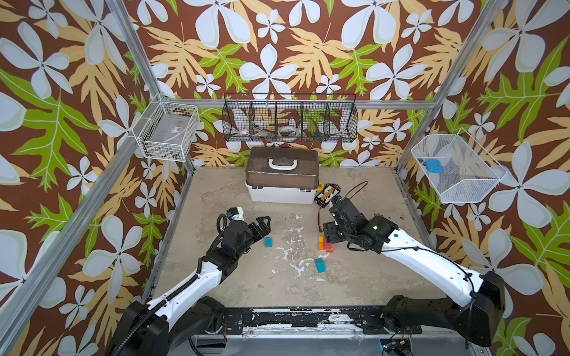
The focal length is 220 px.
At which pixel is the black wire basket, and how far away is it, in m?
(251, 117), 0.980 m
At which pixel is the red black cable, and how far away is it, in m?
(320, 208), 1.050 m
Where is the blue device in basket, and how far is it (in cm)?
(433, 165), 87.4 cm
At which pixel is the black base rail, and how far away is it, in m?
(346, 320), 0.765 m
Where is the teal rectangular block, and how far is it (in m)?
(320, 264), 0.877 m
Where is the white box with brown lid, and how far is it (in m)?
(273, 174), 0.908 m
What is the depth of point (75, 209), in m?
0.560
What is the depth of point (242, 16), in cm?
72.1
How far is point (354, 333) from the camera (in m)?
0.739
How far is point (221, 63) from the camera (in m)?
0.833
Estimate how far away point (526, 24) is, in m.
0.610
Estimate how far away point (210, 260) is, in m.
0.600
